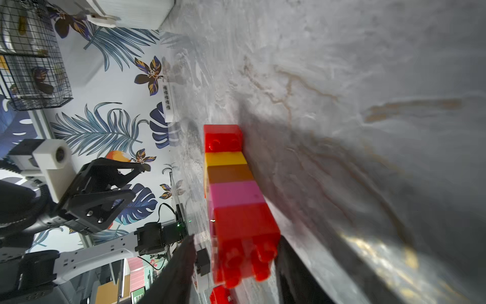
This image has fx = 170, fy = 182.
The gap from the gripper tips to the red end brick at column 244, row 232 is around 0.019 meters.
